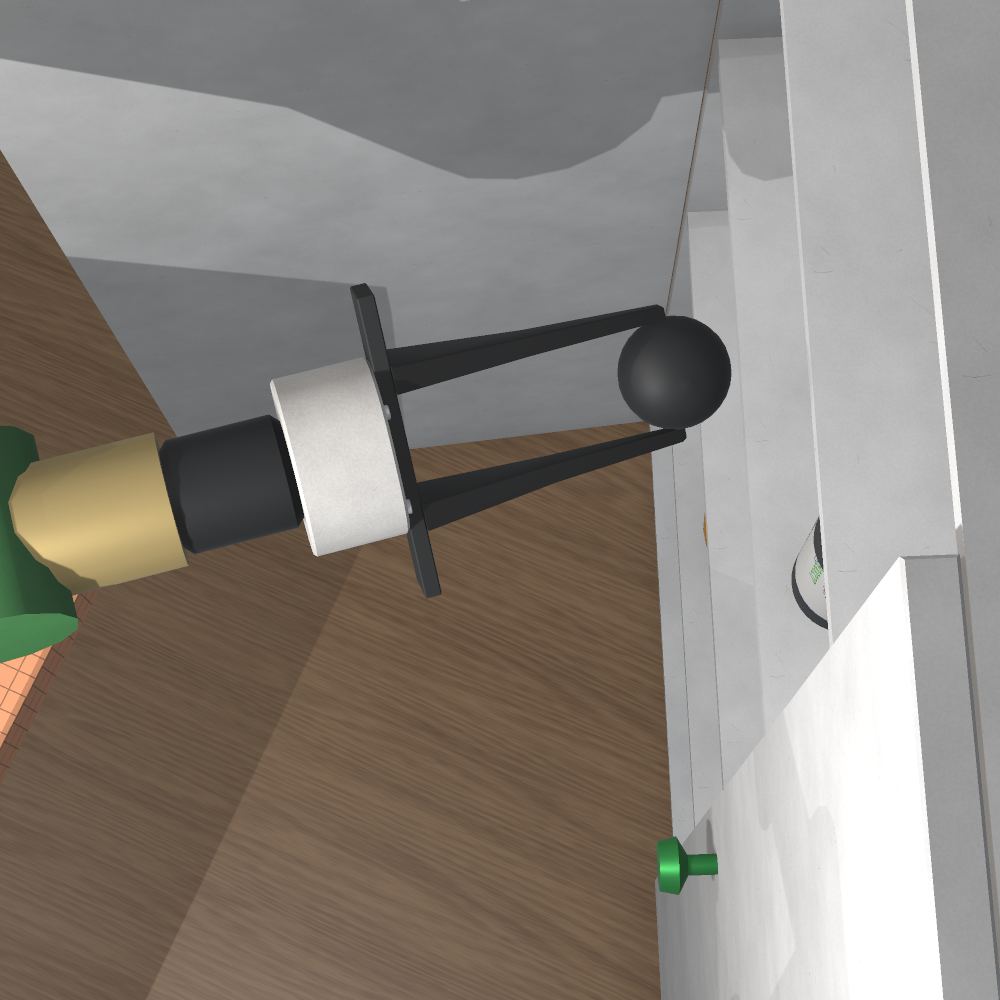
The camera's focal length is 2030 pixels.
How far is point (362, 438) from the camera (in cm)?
67.0
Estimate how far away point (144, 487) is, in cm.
66.6
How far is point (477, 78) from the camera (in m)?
0.981
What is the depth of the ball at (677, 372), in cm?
69.4
